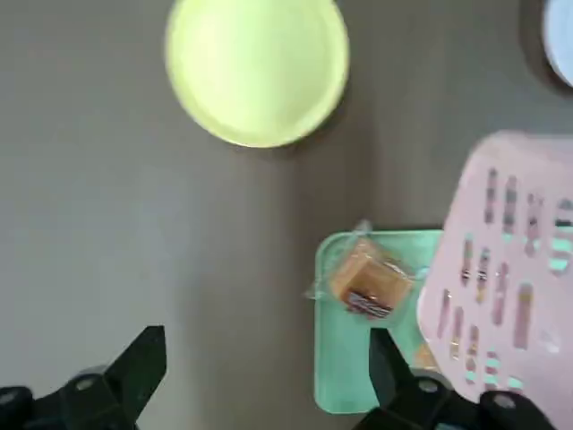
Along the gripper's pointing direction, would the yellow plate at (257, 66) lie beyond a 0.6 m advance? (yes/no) no
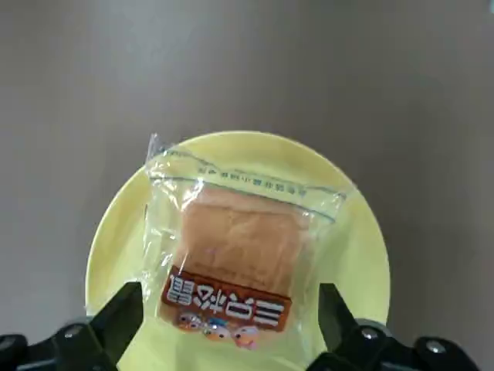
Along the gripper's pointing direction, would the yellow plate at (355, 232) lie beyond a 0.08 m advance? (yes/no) no
